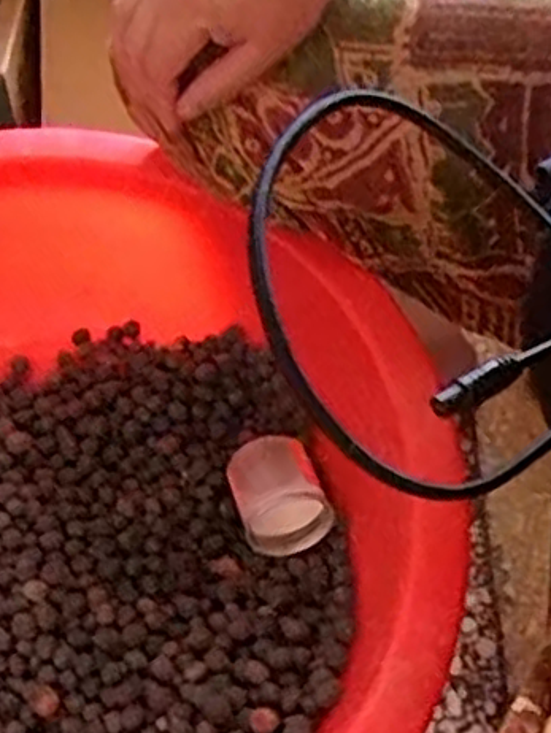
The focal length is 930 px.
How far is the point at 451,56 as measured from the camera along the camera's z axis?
1.647 feet

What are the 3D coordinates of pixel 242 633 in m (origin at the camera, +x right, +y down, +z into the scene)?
(-0.021, 0.164, 0.562)

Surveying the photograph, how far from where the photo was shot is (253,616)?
1.872 feet

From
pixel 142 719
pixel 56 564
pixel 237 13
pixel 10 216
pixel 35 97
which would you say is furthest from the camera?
pixel 35 97

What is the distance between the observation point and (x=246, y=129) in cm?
52.1

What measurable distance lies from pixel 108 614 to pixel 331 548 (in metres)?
0.146

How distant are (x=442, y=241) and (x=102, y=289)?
283 millimetres

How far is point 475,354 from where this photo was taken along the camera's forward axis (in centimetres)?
89.6

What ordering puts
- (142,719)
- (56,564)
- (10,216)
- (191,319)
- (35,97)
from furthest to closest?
(35,97)
(191,319)
(10,216)
(56,564)
(142,719)

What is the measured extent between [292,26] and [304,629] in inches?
13.40

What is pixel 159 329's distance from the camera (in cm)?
75.6

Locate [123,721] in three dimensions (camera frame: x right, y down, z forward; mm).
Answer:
(-89, 207, 529)

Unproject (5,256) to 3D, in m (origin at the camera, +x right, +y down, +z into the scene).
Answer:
(-0.199, -0.081, 0.674)

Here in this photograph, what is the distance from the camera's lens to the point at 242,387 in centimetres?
66.7

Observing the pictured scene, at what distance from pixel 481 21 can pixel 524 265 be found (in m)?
0.146

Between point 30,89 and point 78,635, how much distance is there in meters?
0.531

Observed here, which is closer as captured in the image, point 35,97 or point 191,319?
point 191,319

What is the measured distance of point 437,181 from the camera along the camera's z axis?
538 mm

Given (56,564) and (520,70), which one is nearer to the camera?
(520,70)

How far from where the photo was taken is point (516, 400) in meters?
0.897

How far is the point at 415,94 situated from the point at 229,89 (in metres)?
0.099

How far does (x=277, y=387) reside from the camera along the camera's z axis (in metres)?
0.653

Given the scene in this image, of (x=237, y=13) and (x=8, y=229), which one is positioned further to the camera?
(x=8, y=229)
